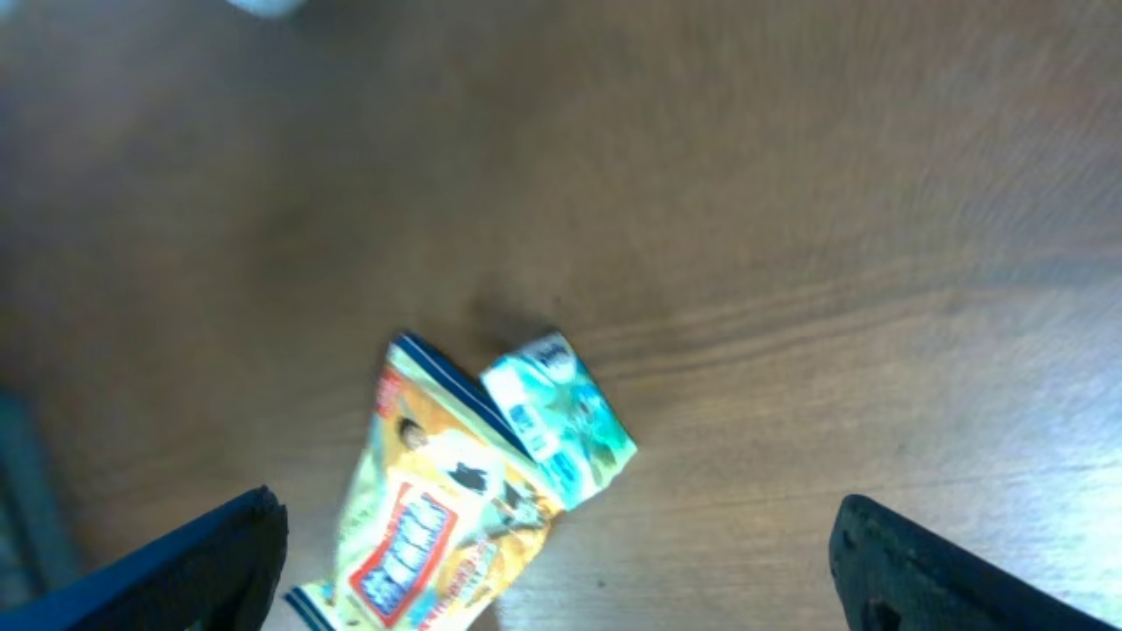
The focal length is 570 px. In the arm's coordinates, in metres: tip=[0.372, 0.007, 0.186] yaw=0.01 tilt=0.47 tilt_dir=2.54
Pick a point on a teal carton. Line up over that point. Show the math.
Teal carton: pixel (539, 384)
Where the gripper would land: (717, 326)
Offset right in the image ≈ -0.082 m
Offset up in the image ≈ -0.032 m
Image right, in the arm's axes = (cos(yaw), sin(yaw)) = (cos(0.01), sin(0.01)) = (1.000, 0.010)
Image up, in the arm's axes = (-sin(yaw), cos(yaw)) = (-0.010, 1.000)
Move = offset right * image right + offset up * image up = -0.082 * (1.000, 0.010) + (-0.032) * (-0.010, 1.000) = (-0.082, -0.033) m
Goal = tip + move = (0.372, 0.007) + (-0.082, -0.033) = (0.290, -0.026) m
Distance to move = sqrt((-0.082)^2 + (-0.033)^2) = 0.088 m
Lined up before the move (within 0.02 m)? 0.088 >= 0.02, so no
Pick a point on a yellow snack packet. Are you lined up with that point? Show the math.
Yellow snack packet: pixel (453, 502)
Where the gripper would land: (717, 326)
Offset right in the image ≈ -0.135 m
Offset up in the image ≈ -0.107 m
Image right, in the arm's axes = (cos(yaw), sin(yaw)) = (cos(0.01), sin(0.01)) = (1.000, 0.010)
Image up, in the arm's axes = (-sin(yaw), cos(yaw)) = (-0.010, 1.000)
Move = offset right * image right + offset up * image up = -0.135 * (1.000, 0.010) + (-0.107) * (-0.010, 1.000) = (-0.134, -0.108) m
Goal = tip + move = (0.372, 0.007) + (-0.134, -0.108) = (0.238, -0.101) m
Distance to move = sqrt((-0.134)^2 + (-0.108)^2) = 0.172 m
Lined up (within 0.02 m)? 0.172 >= 0.02, so no
